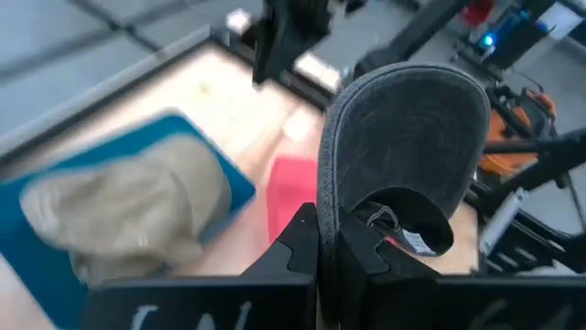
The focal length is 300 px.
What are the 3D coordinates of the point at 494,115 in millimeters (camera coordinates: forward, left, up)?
(2193, -1491, 392)

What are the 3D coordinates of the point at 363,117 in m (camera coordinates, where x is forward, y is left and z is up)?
(0.132, -0.031, 0.022)

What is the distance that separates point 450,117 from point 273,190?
0.35 m

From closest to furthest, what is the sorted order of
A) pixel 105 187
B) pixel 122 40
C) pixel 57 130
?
pixel 105 187 < pixel 57 130 < pixel 122 40

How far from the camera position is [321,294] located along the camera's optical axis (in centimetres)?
8.2

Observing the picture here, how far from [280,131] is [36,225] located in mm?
418

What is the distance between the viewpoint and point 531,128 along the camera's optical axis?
199.6 centimetres

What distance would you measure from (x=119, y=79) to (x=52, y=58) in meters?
1.54

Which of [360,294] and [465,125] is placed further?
[465,125]

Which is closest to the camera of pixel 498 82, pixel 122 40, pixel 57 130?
pixel 57 130

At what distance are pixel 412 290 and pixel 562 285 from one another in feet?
0.06

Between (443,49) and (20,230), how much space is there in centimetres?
414.4

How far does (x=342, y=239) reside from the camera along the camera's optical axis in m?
0.08

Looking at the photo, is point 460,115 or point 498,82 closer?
point 460,115

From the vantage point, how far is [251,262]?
43.0 centimetres

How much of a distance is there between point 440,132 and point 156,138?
39.2 centimetres

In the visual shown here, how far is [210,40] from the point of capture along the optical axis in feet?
2.21

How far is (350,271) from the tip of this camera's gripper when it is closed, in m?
0.04

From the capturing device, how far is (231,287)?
35mm

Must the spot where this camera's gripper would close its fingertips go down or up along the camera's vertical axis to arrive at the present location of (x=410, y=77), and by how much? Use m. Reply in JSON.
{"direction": "up", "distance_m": 0.059}

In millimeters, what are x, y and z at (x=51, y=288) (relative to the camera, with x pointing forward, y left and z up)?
(328, 273, -135)

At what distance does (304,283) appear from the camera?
3.6 cm

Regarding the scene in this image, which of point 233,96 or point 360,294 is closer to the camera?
point 360,294

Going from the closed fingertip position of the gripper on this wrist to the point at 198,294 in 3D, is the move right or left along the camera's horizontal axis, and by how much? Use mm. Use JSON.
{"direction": "left", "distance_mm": 22}

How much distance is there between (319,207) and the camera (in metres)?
0.09

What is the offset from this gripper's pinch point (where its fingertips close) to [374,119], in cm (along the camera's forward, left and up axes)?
(2.9, -2.7, 4.1)

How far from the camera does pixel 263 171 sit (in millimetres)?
529
